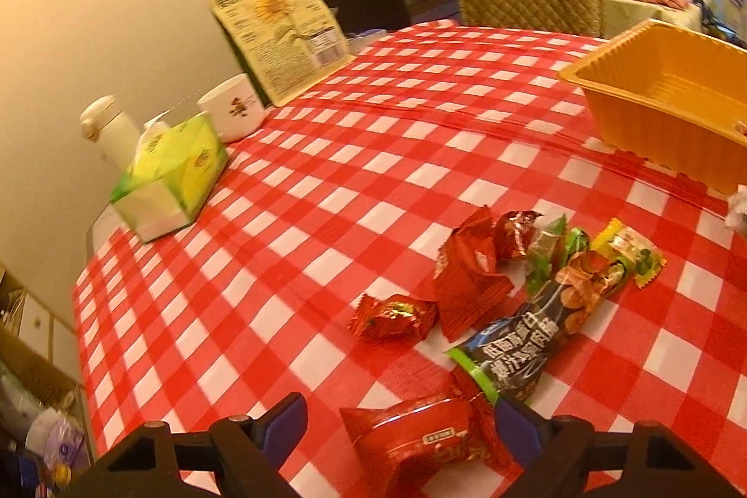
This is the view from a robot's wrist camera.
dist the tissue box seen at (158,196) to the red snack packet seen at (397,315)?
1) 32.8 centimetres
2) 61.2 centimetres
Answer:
1)
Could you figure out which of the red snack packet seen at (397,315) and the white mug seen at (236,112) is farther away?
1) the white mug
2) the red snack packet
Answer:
1)
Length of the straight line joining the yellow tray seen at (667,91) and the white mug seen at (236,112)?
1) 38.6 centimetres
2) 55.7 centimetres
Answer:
2)
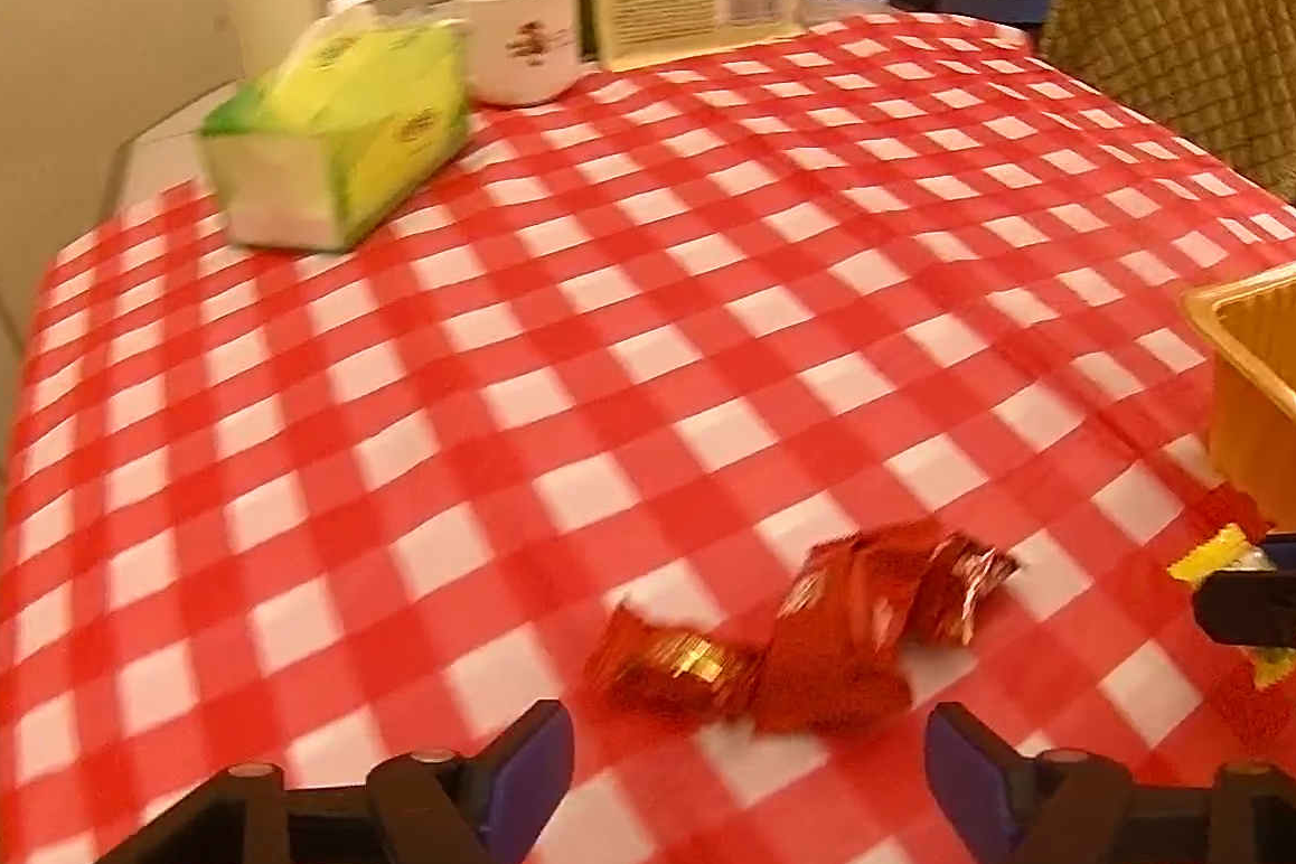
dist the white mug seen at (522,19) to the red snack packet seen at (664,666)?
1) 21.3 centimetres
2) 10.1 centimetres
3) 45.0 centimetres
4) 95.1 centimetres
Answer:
3)
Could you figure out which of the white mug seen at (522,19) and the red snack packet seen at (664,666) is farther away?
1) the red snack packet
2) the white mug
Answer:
2)
